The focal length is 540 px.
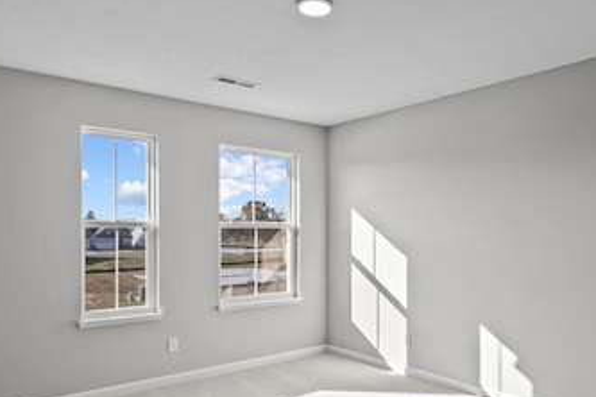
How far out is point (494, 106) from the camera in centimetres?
415

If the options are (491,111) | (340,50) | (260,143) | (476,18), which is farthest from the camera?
(260,143)

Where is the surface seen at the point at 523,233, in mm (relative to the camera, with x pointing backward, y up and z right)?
(-3889, -262, 1687)

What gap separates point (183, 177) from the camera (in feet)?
15.9

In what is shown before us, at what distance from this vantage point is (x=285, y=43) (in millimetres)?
3407

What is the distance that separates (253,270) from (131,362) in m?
1.44

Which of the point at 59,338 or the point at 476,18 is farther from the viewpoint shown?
the point at 59,338

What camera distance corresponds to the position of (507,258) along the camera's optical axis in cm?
399

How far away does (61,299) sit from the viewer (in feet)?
13.8

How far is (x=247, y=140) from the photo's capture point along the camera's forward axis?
208 inches

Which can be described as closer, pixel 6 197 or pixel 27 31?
pixel 27 31

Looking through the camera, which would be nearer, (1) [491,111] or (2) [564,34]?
(2) [564,34]

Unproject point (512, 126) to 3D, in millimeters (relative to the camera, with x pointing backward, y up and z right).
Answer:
(-4005, 545, 1635)

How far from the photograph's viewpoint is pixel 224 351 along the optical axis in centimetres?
499

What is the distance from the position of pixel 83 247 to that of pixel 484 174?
320cm

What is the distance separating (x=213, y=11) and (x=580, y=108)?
2.46 metres

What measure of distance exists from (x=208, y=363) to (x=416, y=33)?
3.34 m

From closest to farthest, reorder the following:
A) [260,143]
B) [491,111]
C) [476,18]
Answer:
1. [476,18]
2. [491,111]
3. [260,143]

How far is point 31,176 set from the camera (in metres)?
4.14

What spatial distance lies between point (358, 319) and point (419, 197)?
146 centimetres

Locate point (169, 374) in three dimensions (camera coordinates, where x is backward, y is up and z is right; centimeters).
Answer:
(-465, -151, -108)

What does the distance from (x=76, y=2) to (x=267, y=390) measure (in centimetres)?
309

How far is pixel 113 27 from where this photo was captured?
3.24 m
